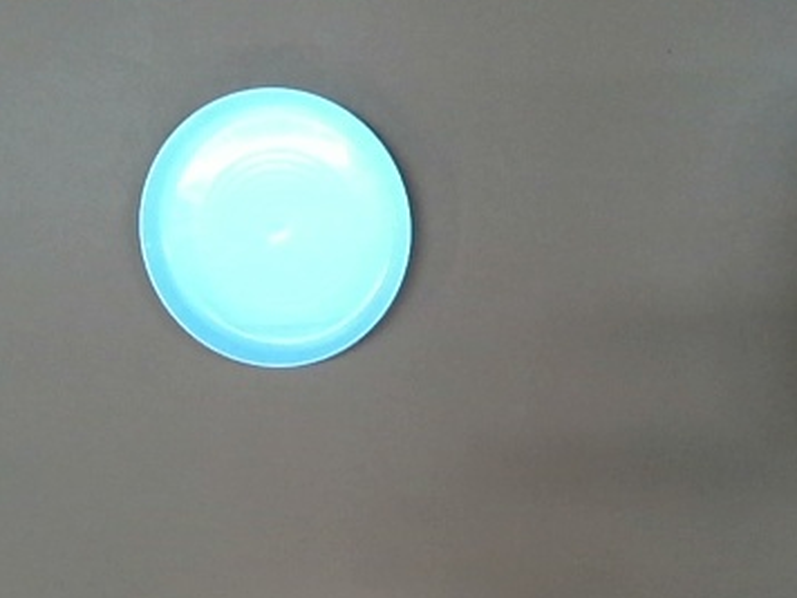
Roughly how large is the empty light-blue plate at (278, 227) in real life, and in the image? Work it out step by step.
Physical size: about 18.5 cm
Edges: (275, 88), (275, 366)
Apparent size = 366 - 88 = 278 px
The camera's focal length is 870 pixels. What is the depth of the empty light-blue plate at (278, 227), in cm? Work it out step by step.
Distance from the camera = focal length * physical size / apparent size = 870 * 18.5 / 278 = 57.9 cm
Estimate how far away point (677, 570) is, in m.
0.639
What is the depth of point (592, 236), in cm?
58.9
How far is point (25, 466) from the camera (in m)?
0.649
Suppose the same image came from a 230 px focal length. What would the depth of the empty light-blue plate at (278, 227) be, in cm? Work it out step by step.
Distance from the camera = focal length * physical size / apparent size = 230 * 18.5 / 278 = 15.3 cm
